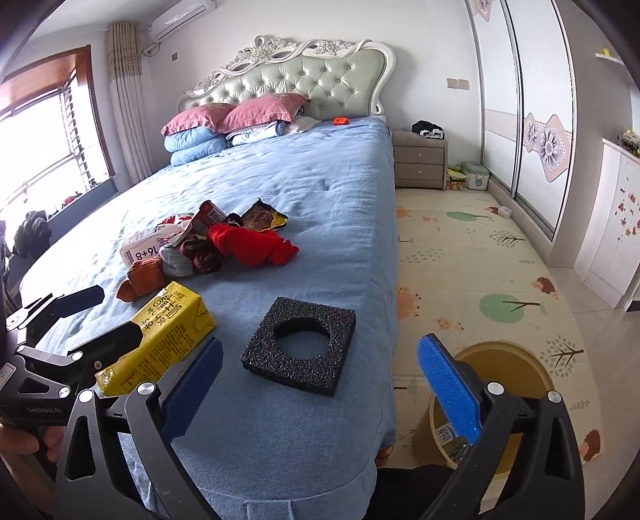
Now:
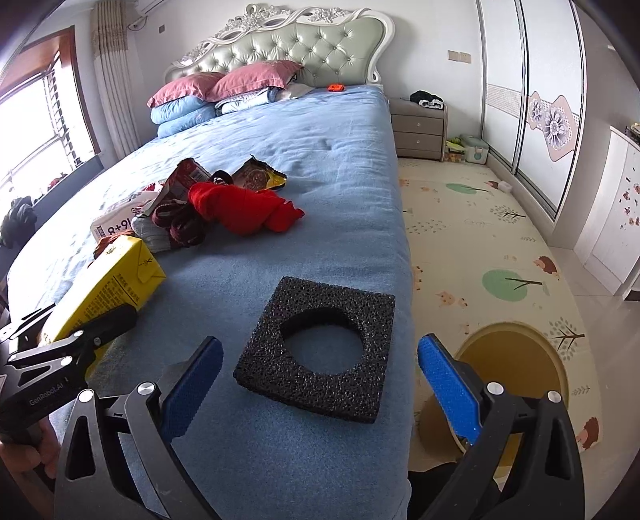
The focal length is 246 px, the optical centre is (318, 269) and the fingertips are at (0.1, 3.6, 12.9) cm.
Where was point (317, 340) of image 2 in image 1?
[301, 340]
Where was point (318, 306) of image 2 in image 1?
[300, 316]
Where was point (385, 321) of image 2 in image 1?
[344, 327]
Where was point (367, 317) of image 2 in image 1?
[332, 324]
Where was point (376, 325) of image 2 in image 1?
[338, 329]
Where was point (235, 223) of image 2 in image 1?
[244, 257]
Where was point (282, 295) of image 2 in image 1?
[276, 309]
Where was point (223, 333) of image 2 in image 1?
[234, 336]
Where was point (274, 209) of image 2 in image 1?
[275, 246]
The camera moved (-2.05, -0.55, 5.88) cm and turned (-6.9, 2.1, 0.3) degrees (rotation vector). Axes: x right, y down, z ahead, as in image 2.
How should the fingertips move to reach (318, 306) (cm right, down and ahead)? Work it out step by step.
Same point in image 1: (300, 316)
Lens distortion: small
Corrected for the turn = (300, 316) rotated by (6.9, -2.1, -0.3) degrees = (291, 286)
Disparity in x = 291 - 318 = -27 px
Pixels from centre = 291 - 318 = -27 px
Depth = (focal length * move right - pixels from centre * move ahead) / disparity = (246 * (-2.05) - (-27) * 5.88) / (-27) = (-504.3 - (-158.76)) / (-27) = -345.54 / (-27) = 12.8 cm
Right of the camera = (x - centre x) * depth / focal length = (318 - 318) * 12.8 / 246 = 0.0 cm
Down from the camera = (y - centre y) * depth / focal length = (306 - 269) * 12.8 / 246 = 1.9 cm
Offset = (right, down, depth) - fingertips = (0.0, 1.9, 12.8) - (0.1, 3.6, 12.9) = (-0.1, -1.7, -0.1) cm
Is that point where the fingertips would close? maybe
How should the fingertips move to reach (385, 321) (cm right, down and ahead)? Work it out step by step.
Same point in image 1: (344, 327)
Lens distortion: small
Corrected for the turn = (344, 327) rotated by (6.9, -2.1, -0.3) degrees = (335, 296)
Disparity in x = 335 - 385 = -50 px
Pixels from centre = 335 - 318 = 17 px
Depth = (focal length * move right - pixels from centre * move ahead) / disparity = (246 * (-2.05) - 17 * 5.88) / (-50) = (-504.3 - 99.96) / (-50) = -604.26 / (-50) = 12.1 cm
Right of the camera ≈ 3.4 cm
Down from the camera ≈ 2.7 cm
Offset = (right, down, depth) - fingertips = (3.4, 2.7, 12.1) - (0.1, 3.6, 12.9) = (3.3, -0.9, -0.8) cm
Is that point where the fingertips would close? maybe
